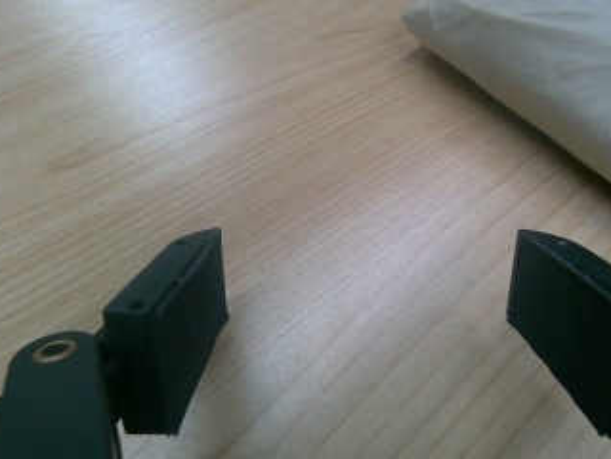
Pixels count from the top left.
Of the surface at column 409, row 96 and the surface at column 594, row 102, nearest the camera position is the surface at column 594, row 102.
The surface at column 316, row 408 is at a depth of 3.8 inches.
The z-distance from the camera to the surface at column 201, row 174 is 5.4 inches.
Of the two, the surface at column 132, row 419 and the surface at column 90, row 161, the farther is the surface at column 90, row 161.
